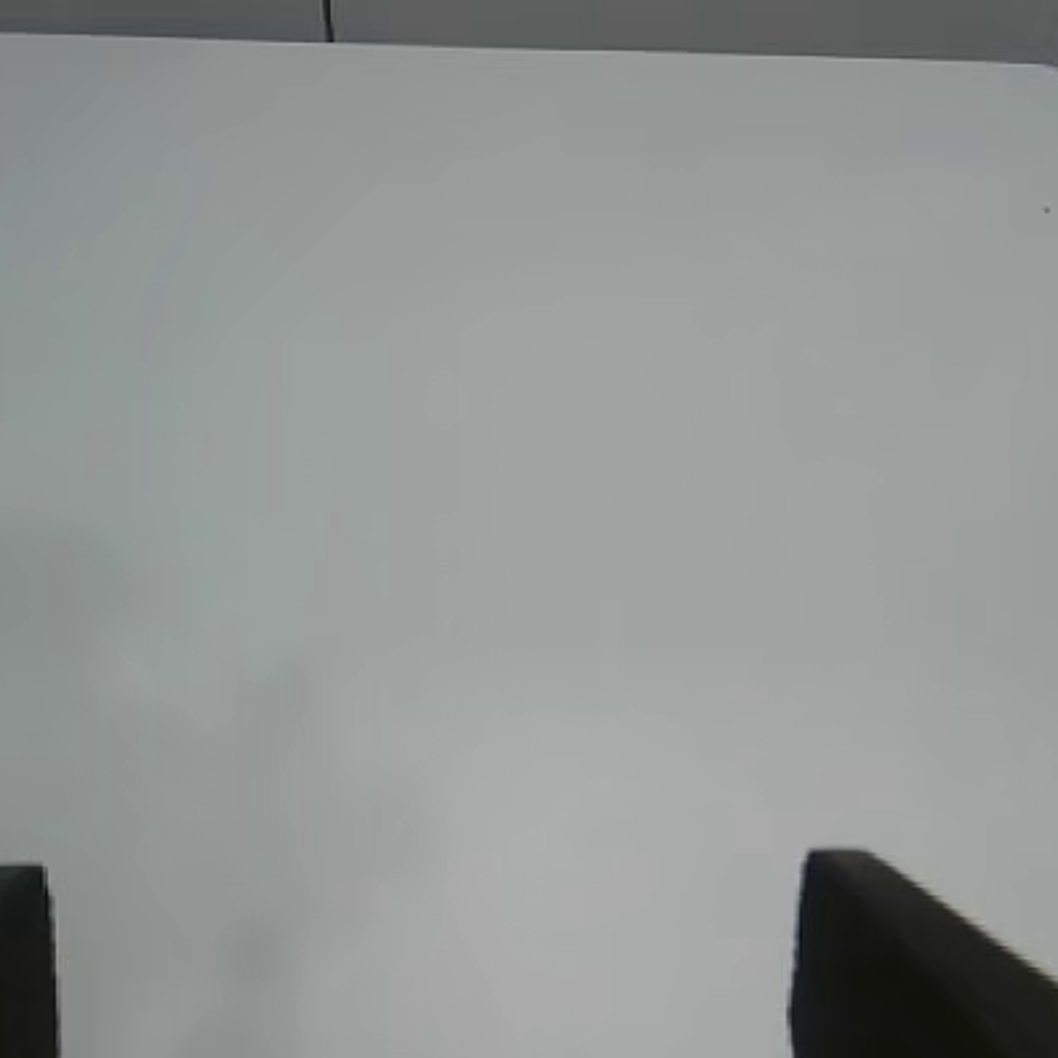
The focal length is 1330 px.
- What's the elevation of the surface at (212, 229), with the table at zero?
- approx. 0.0 cm
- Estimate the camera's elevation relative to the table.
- approx. 35.1 cm
